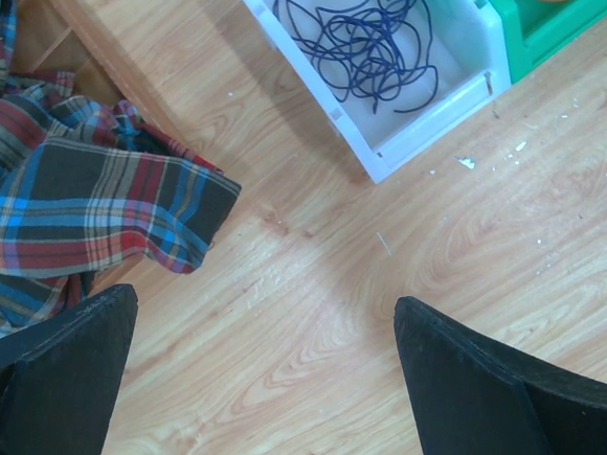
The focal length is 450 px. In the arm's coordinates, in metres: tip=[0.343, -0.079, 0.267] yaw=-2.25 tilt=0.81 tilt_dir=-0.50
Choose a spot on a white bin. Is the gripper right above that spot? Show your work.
White bin: at (468, 39)
Spot straight below the gripper: (319, 241)
Gap right in the image ≈ 0.104 m
Gap up in the image ≈ 0.151 m
Image right, in the arm's axes = (cos(yaw), sin(yaw)) = (cos(-2.25), sin(-2.25)) = (-0.628, -0.778)
Image up, in the arm's axes = (-sin(yaw), cos(yaw)) = (0.778, -0.628)
Move = gap right × image right + gap up × image up = 0.104 × (-0.628, -0.778) + 0.151 × (0.778, -0.628) = (0.052, -0.176) m
Goal = tip + move = (0.343, -0.079) + (0.052, -0.176) = (0.395, -0.255) m
Distance to move = √(0.052² + (-0.176)²) = 0.184 m
Lined up (within 0.02 m)? 0.184 ≥ 0.02, so no
